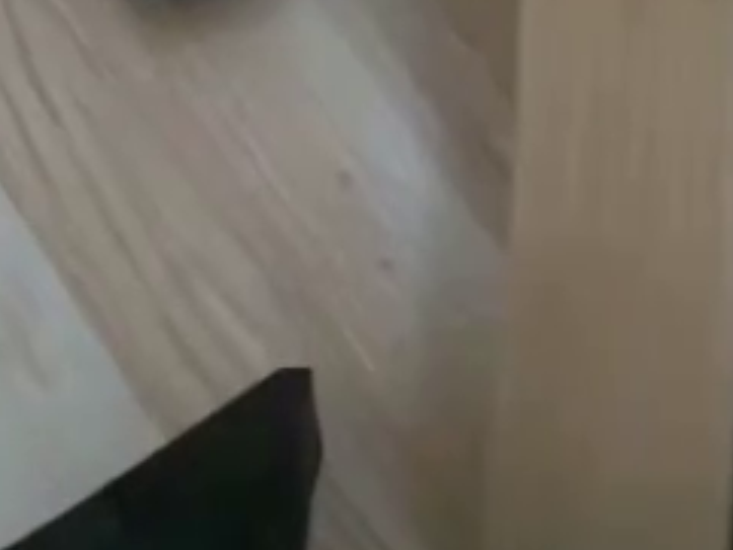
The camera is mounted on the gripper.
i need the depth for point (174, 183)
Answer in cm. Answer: Point (174, 183) sits about 11.4 cm away.
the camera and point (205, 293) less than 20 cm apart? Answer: yep
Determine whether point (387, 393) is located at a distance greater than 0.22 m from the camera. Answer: nope
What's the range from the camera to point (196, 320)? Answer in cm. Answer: Approximately 11.1 cm.
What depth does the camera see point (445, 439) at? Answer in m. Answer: The depth is 0.109 m.
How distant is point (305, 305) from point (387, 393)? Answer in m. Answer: Looks like 0.013 m.
